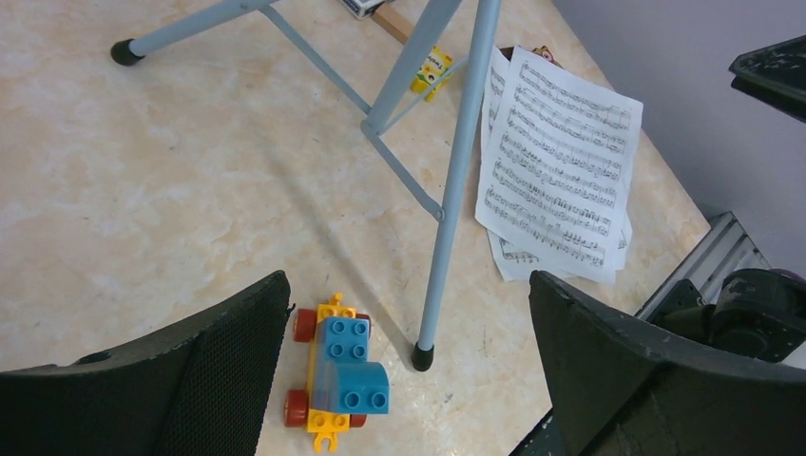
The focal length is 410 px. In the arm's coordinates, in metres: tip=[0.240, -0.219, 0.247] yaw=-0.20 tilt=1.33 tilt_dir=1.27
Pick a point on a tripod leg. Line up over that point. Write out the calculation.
Tripod leg: pixel (471, 90)
Where the gripper would land: (313, 351)
Gap right in the image ≈ 0.055 m
Gap up in the image ≈ 0.142 m
Image right, in the arm's axes = (cos(yaw), sin(yaw)) = (cos(-0.20), sin(-0.20)) = (0.980, -0.199)
Image up, in the arm's axes = (-sin(yaw), cos(yaw)) = (0.199, 0.980)
Move = gap right * image right + gap up * image up = 0.055 * (0.980, -0.199) + 0.142 * (0.199, 0.980) = (0.082, 0.128) m
Goal = tip + move = (0.240, -0.219) + (0.082, 0.128) = (0.322, -0.091) m
Distance to move = sqrt(0.082^2 + 0.128^2) = 0.152 m
Already lined up (within 0.02 m)? 0.152 >= 0.02, so no
